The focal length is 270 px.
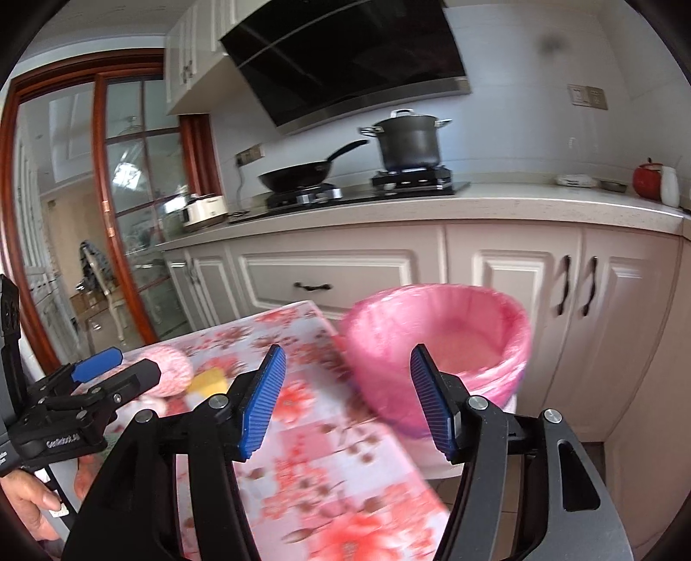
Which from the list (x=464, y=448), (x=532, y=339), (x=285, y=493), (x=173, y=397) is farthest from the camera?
(x=532, y=339)

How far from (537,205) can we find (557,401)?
1.723 ft

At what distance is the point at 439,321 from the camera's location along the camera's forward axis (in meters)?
0.445

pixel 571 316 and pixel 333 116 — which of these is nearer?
pixel 571 316

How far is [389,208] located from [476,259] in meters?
0.206

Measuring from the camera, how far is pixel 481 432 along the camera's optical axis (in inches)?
2.40

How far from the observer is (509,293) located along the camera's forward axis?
1.588 ft

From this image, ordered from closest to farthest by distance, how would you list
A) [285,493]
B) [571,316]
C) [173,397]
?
[285,493] → [173,397] → [571,316]

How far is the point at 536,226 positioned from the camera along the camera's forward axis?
399 millimetres

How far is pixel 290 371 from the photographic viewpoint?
0.396 m

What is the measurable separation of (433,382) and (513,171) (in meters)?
1.049

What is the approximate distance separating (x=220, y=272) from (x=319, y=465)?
3.084 feet

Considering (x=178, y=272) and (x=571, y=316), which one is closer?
(x=571, y=316)

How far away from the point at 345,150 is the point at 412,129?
0.810 ft

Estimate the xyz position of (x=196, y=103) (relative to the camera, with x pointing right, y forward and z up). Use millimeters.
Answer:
(-960, 1200, 1155)

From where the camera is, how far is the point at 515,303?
319 millimetres

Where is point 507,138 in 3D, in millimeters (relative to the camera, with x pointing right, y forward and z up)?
(605, 764, 555)

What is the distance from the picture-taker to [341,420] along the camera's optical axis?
0.290m

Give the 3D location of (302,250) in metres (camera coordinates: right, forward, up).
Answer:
(-0.123, 0.723, 0.095)

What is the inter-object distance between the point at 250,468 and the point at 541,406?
0.717 meters

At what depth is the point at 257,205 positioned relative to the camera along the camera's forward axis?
1163 mm

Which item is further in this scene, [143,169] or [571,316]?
[143,169]

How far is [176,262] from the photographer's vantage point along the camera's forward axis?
47.88 inches
